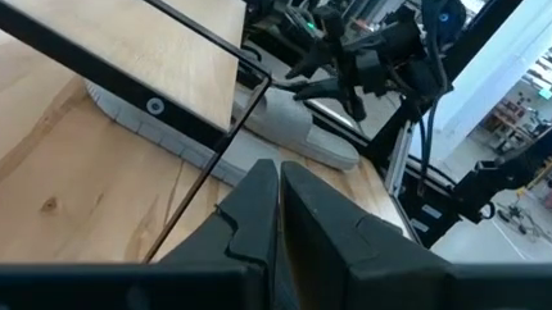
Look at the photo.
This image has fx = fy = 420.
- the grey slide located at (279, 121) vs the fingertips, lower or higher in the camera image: Higher.
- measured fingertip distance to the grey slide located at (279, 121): 40.1 cm.
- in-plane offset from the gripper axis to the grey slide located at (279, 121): Right 3.4 cm and down 13.7 cm.
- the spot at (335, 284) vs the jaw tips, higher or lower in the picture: Lower.
